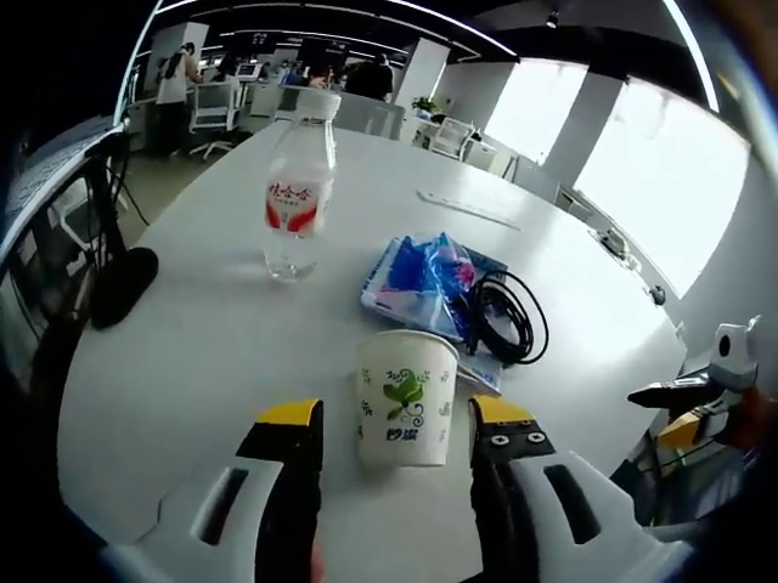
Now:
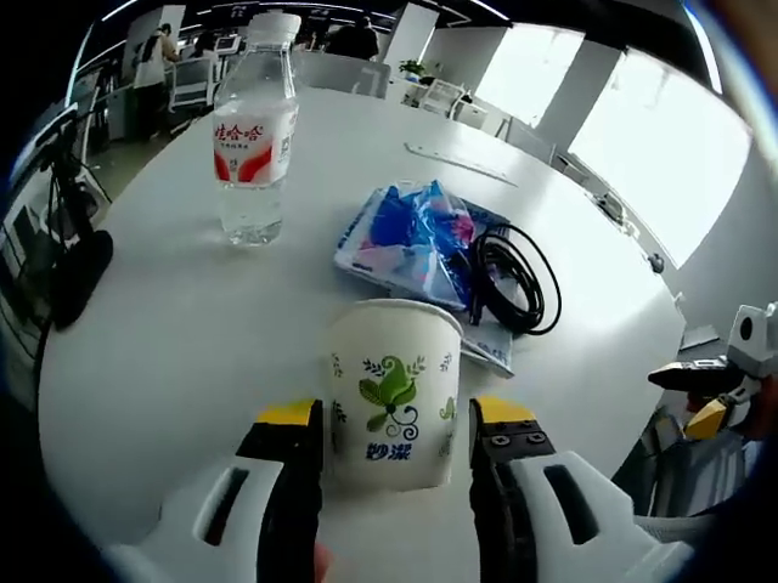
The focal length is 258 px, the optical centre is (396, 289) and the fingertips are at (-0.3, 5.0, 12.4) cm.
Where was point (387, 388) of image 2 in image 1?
[403, 390]
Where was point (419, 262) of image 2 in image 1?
[428, 304]
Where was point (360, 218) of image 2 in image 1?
[380, 264]
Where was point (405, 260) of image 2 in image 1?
[416, 302]
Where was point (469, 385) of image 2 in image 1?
[464, 401]
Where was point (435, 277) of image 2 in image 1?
[439, 316]
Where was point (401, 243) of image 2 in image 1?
[414, 289]
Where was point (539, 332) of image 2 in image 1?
[526, 361]
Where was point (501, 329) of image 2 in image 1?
[493, 359]
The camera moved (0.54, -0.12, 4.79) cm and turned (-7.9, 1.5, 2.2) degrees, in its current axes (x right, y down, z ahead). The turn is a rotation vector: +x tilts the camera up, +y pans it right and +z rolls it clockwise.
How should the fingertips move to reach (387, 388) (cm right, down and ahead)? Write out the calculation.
Same point in image 1: (403, 390)
Lens distortion: small
Without the rotation = (403, 390) rotated by (7.9, -1.5, -2.2) degrees = (399, 351)
Disparity in y = 351 − 388 = -37 px
Pixels from centre = 351 − 289 = 62 px
Depth = (focal length × move down − pixels from centre × move ahead) ÷ disparity = (258 × (-0.12) − 62 × 4.79) ÷ (-37) = (-30.96 − 296.98) ÷ (-37) = -327.94 ÷ (-37) = 8.9 cm
Right of the camera ≈ -0.3 cm
Down from the camera ≈ 3.6 cm
From the fingertips = (right, down, depth) − fingertips = (-0.3, 3.6, 8.9) − (-0.3, 5.0, 12.4) = (0.0, -1.4, -3.5) cm
Between the fingers? maybe
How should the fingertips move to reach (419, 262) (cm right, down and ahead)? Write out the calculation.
Same point in image 1: (428, 304)
Lens distortion: small
Without the rotation = (428, 304) rotated by (7.9, -1.5, -2.2) degrees = (421, 267)
Disparity in y = 267 − 262 = 5 px, too small to triangulate
Estimated depth ≈ 16.4 cm
Right of the camera = (x − centre x) × depth ÷ focal length = (419 − 396) × 16.4 ÷ 258 = 1.5 cm
Down from the camera = (y − centre y) × depth ÷ focal length = (262 − 289) × 16.4 ÷ 258 = -1.7 cm
From the fingertips = (right, down, depth) − fingertips = (1.5, -1.7, 16.4) − (-0.3, 5.0, 12.4) = (1.8, -6.7, 4.0) cm
Between the fingers? no
